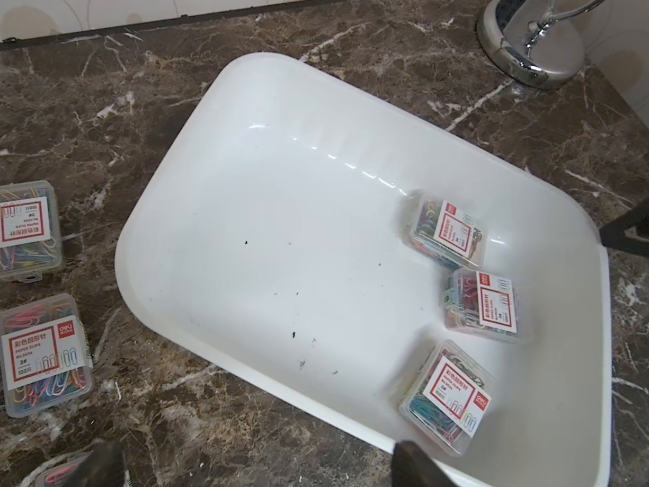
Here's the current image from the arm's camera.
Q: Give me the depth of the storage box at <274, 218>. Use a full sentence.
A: The depth of the storage box at <274, 218> is 327 mm.
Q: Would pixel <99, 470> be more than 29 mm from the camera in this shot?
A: yep
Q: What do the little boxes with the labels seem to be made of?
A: They seem to be made of clear plastic.
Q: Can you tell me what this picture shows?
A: A white tray with three small clear boxes of colourful paper clips sits on a dark marbled surface, with more such boxes to its left.
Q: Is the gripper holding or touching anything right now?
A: It doesn't appear to be holding anything, though its dark fingers at the bottom edge are only partly in view.
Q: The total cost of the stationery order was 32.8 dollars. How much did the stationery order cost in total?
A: 32.8 dollars
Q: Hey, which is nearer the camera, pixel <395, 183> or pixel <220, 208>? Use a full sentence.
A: Comparing pixel <395, 183> and pixel <220, 208>, the smaller distance from the camera belongs to pixel <220, 208>.
